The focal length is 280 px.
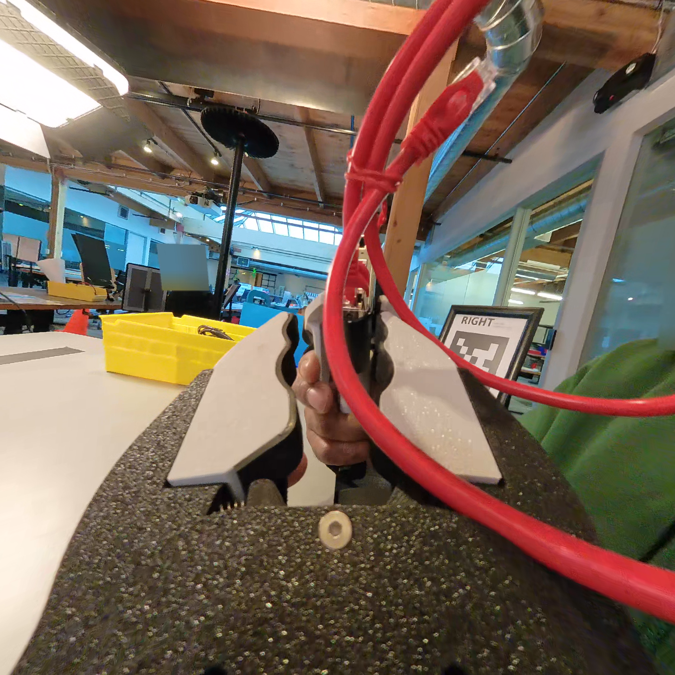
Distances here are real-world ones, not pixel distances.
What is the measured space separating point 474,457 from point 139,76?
3094 millimetres

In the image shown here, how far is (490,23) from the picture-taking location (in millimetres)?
1438

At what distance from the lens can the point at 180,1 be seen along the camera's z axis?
1880 mm

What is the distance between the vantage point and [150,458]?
6.5 centimetres

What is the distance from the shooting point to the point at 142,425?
36.4 centimetres

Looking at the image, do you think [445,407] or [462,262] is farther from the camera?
[462,262]

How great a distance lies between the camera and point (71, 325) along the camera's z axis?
12.025 feet

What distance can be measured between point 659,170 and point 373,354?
2504 millimetres

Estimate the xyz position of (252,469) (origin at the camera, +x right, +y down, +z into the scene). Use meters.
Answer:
(-0.019, 0.030, 0.065)

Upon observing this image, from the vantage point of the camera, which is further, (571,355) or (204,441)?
(571,355)

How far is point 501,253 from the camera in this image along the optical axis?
11.710ft

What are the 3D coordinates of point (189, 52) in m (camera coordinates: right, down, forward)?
(-1.039, -2.004, 1.990)

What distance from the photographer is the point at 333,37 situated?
189.0 cm

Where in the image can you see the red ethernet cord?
(365,146)

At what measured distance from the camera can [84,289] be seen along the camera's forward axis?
2.160 meters

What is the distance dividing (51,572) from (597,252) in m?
2.524

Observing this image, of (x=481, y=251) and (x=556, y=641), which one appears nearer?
(x=556, y=641)

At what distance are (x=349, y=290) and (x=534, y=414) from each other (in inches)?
15.58
